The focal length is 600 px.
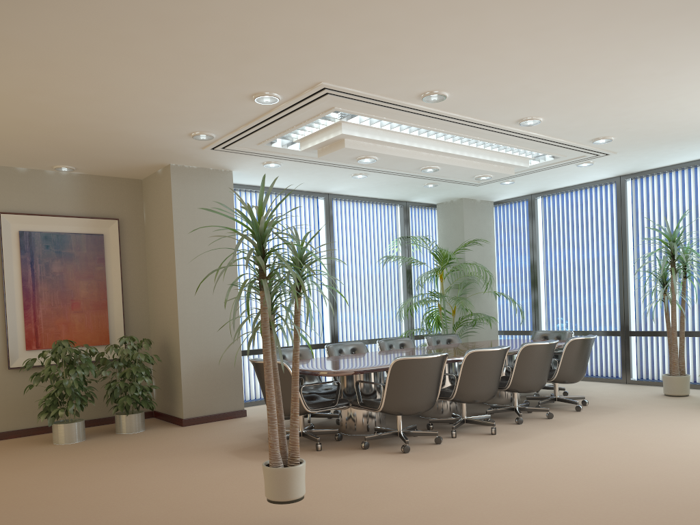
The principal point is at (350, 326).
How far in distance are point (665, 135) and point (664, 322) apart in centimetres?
292

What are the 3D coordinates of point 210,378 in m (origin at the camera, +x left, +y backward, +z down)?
(1.67, -7.23, 0.62)

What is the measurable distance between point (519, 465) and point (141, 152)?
490cm

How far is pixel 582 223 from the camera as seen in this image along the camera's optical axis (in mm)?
9434

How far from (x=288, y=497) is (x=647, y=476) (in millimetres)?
2616

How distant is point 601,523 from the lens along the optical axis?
11.3ft

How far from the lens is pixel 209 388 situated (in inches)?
284

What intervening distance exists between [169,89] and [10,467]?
3573 mm

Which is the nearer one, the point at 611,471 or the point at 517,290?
the point at 611,471

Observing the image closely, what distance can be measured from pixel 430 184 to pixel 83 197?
4.63 m

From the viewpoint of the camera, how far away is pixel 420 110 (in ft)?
17.7

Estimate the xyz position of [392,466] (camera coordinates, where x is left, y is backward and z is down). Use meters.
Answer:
(-0.34, -4.87, 1.13)

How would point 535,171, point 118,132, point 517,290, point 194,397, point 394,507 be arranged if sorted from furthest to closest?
point 517,290, point 535,171, point 194,397, point 118,132, point 394,507

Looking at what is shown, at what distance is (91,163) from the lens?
6773 millimetres

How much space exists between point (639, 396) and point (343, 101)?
17.6ft

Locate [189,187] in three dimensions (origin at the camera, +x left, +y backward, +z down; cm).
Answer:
(188, -707, -163)

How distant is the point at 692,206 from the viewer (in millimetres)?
8147

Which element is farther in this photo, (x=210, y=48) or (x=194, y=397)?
(x=194, y=397)

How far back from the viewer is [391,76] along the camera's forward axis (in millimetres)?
4587

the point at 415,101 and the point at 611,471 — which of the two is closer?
the point at 611,471

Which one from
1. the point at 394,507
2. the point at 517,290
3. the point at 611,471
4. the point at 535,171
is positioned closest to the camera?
the point at 394,507

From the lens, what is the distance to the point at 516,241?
34.2ft

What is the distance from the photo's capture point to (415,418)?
692cm
